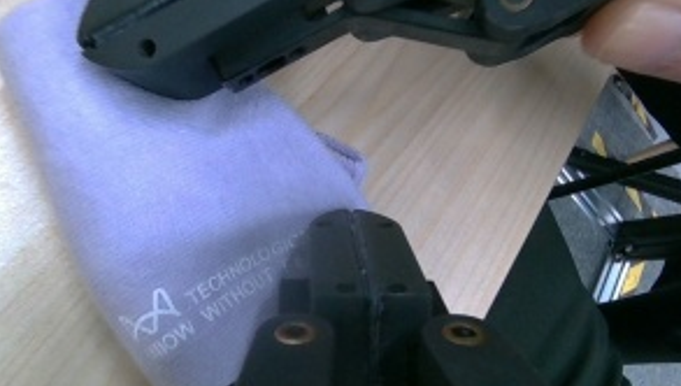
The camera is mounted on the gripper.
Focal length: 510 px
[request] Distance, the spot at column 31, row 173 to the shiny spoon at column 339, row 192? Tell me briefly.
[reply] I can't spot any shiny spoon.
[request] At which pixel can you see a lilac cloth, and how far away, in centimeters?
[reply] column 159, row 208, 7.9 centimetres
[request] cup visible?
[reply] No.
